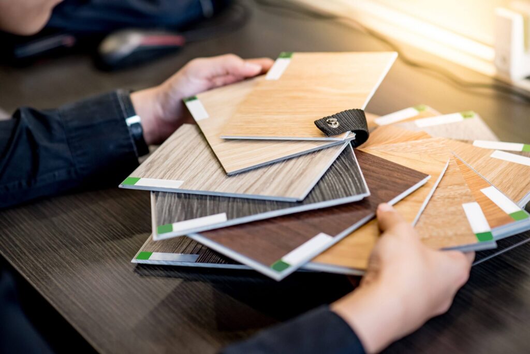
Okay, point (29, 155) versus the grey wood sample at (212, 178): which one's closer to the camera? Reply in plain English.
The grey wood sample at (212, 178), by the look of it.
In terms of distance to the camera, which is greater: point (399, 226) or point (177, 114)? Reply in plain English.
My answer is point (177, 114).
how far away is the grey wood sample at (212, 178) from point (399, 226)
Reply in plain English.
Roughly 18.9 centimeters in a straight line.
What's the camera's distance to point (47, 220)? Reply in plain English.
82.6 centimeters or so.
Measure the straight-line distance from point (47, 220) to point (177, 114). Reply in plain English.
I get 20.7 centimeters.
